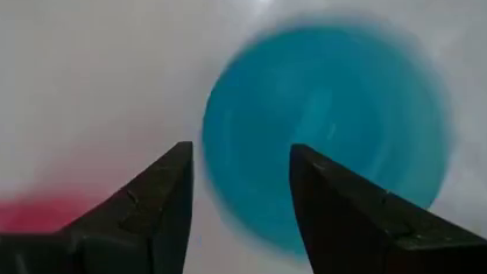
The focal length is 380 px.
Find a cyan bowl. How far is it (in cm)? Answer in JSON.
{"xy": [330, 125], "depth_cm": 24.5}
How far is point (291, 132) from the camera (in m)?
0.247
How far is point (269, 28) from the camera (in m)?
0.254
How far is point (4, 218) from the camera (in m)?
0.262
